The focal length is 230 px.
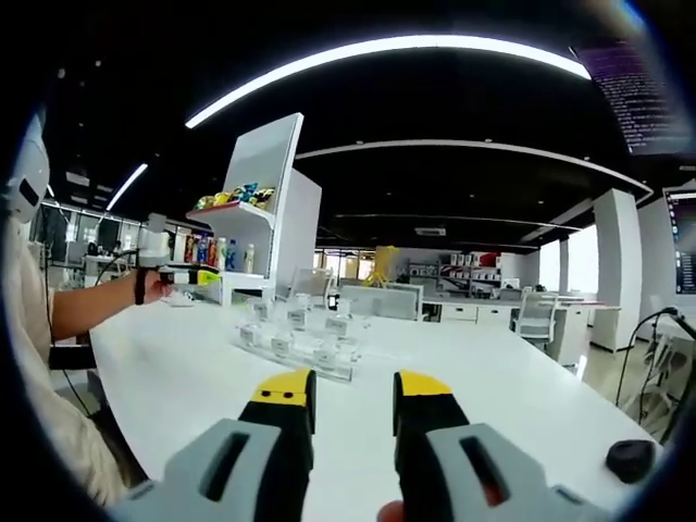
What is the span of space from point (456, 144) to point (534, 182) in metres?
1.778

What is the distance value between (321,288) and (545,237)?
18.393 feet

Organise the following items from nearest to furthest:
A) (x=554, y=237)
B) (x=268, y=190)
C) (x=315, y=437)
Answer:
(x=315, y=437) < (x=268, y=190) < (x=554, y=237)

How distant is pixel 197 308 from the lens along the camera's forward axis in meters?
0.819

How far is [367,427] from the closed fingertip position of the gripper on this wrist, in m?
0.222

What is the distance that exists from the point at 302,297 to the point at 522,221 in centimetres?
547.5

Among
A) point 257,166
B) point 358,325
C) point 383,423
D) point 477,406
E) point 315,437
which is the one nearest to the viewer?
point 315,437

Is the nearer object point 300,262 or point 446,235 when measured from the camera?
point 300,262

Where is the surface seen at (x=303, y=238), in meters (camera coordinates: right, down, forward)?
(-0.870, -0.369, 3.663)

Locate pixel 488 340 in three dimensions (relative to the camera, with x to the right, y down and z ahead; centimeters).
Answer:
(49.5, 30.0, 72.5)

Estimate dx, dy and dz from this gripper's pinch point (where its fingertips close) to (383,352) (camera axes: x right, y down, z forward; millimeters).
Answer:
(62, 205, 486)

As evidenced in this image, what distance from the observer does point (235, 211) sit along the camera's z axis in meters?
1.129

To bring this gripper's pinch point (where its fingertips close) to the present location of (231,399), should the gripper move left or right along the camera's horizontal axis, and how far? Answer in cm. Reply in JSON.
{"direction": "left", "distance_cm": 21.0}

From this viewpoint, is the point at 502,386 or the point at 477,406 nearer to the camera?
the point at 477,406

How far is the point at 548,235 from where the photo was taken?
430.6 centimetres

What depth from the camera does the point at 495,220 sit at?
458.9cm

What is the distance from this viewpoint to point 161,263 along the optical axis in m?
0.321

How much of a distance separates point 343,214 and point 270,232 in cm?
458.5

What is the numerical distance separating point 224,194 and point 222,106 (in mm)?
1406

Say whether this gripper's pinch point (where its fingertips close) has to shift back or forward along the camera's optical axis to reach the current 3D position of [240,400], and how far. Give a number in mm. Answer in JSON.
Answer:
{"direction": "forward", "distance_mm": 150}

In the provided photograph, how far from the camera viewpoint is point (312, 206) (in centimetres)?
383.9

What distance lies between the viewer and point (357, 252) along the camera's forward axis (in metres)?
5.431

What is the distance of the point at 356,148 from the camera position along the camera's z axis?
9.583 ft

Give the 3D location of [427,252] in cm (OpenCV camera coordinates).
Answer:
(175.1, -21.1, 551.5)

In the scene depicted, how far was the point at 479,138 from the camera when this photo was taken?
238.3 centimetres

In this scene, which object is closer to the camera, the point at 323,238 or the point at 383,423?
the point at 383,423

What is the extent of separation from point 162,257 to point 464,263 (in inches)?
224.07
